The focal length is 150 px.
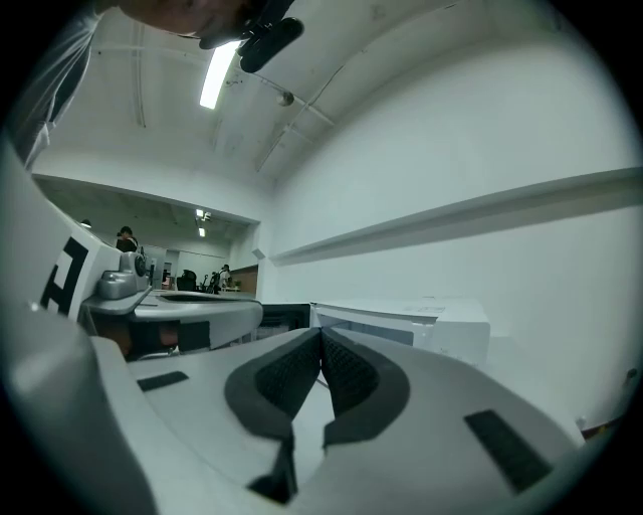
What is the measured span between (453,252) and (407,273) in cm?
31.1

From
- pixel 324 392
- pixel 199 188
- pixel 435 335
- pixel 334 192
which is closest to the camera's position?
pixel 435 335

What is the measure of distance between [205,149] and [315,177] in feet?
6.83

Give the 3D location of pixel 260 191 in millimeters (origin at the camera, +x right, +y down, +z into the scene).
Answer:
(-1081, -1163, 2526)

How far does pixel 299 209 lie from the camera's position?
5.978 feet

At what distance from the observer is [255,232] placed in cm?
258.6

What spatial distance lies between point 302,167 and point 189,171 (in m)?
1.79

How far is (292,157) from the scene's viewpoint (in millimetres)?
2207

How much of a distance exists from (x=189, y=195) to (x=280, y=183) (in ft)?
4.88

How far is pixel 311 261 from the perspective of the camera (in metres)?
1.71

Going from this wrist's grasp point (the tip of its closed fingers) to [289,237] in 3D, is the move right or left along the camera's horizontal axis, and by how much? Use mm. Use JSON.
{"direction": "left", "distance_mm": 390}

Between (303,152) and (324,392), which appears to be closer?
(324,392)

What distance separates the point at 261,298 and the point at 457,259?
95.54 inches

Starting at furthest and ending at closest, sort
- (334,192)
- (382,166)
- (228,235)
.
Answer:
(228,235) > (334,192) > (382,166)

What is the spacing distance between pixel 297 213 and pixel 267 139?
56.88 inches

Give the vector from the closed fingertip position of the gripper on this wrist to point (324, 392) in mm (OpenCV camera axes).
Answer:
(16, 321, 227)

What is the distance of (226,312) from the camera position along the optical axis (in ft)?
0.32

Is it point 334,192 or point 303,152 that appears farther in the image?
point 303,152

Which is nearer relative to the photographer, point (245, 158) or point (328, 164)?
point (328, 164)

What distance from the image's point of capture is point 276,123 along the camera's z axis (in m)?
1.72

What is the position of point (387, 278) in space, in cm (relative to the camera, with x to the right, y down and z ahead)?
(47.2, 15.7, 102.1)

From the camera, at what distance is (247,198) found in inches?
93.05

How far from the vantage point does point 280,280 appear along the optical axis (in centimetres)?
221.6

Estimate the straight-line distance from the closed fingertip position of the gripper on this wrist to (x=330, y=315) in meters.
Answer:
0.30

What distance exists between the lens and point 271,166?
7.882 feet

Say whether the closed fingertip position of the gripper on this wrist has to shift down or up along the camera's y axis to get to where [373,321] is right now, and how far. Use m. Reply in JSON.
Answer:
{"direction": "down", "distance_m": 0.081}

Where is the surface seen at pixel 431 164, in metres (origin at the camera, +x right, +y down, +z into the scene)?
(0.666, -0.550, 0.713)
